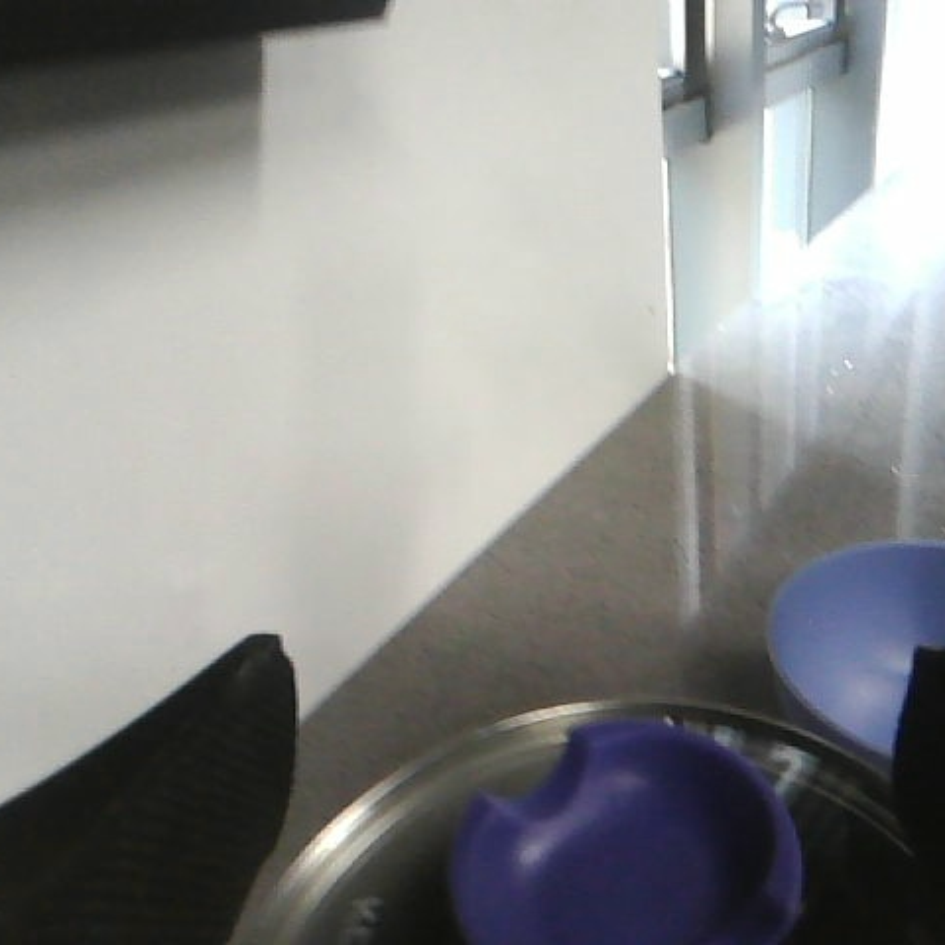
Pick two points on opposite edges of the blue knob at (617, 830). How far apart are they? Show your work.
Actual size ≈ 6.1 cm
Opposite edges: (459, 830), (796, 830)
Size in the image = 796 − 459 = 337 px
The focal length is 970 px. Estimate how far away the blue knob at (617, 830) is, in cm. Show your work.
Depth = focal length × actual size ÷ size in the image = 970 × 6.1 ÷ 337 = 17.6 cm
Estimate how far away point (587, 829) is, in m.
0.180
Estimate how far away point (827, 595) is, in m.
0.453
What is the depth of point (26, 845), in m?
0.068
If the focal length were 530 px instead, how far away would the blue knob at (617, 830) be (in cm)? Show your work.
Depth = focal length × actual size ÷ size in the image = 530 × 6.1 ÷ 337 = 9.6 cm
